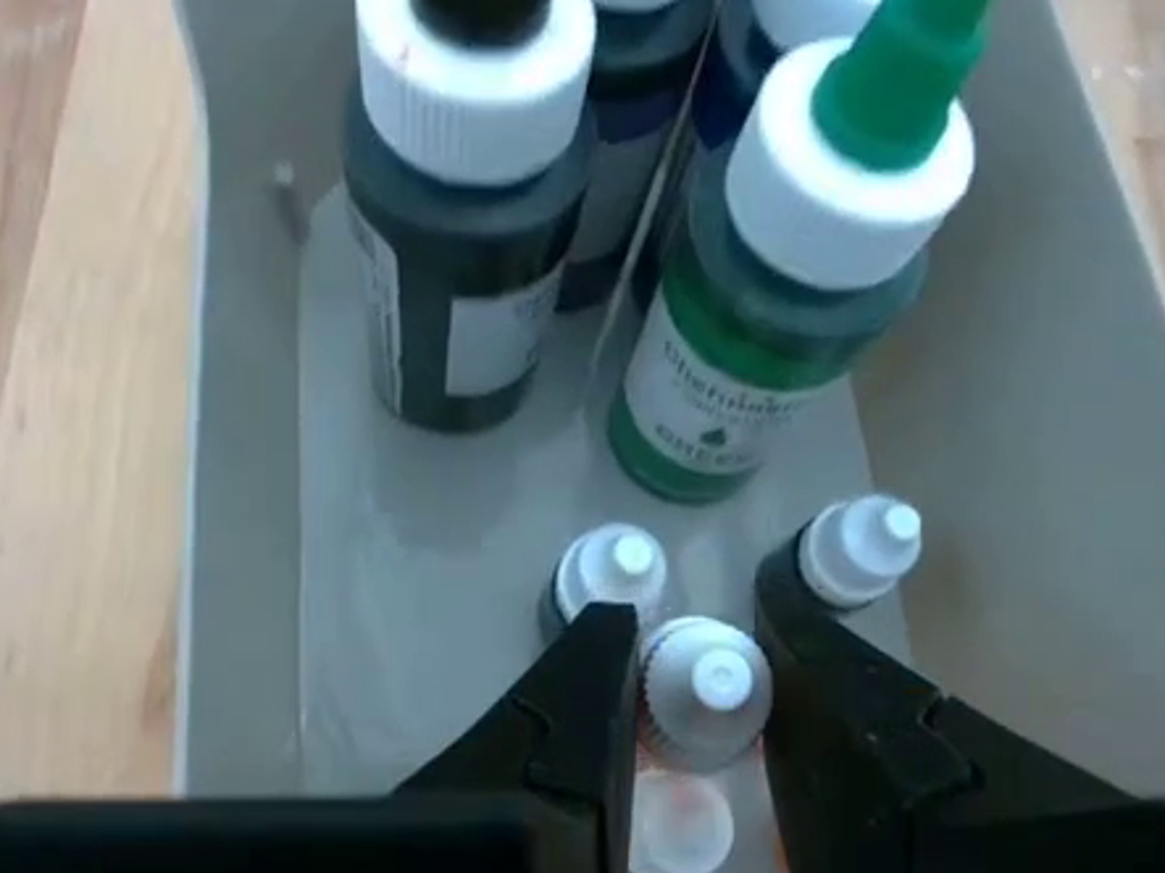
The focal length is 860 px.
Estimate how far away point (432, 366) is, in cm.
14.8
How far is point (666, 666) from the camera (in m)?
0.092
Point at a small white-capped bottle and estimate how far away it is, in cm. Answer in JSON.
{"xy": [703, 708], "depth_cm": 8.9}
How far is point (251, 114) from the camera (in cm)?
14.5
